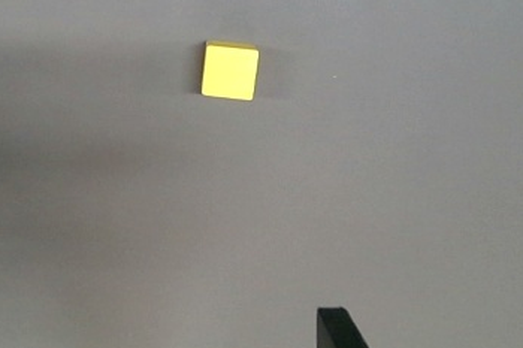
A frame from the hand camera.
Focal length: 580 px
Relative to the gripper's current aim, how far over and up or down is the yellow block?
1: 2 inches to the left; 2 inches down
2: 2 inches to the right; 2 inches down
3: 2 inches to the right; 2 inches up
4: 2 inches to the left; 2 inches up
3

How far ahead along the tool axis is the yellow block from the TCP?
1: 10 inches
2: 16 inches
2

